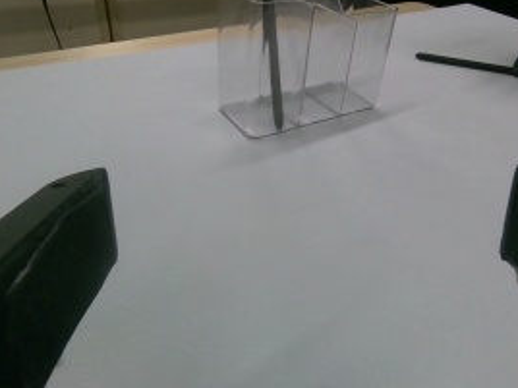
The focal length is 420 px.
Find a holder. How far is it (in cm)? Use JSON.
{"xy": [333, 22], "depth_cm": 28.9}
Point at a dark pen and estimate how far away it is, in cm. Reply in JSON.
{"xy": [271, 29], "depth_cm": 26.6}
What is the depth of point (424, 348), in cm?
18.3
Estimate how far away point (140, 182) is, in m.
0.265
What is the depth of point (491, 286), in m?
0.213
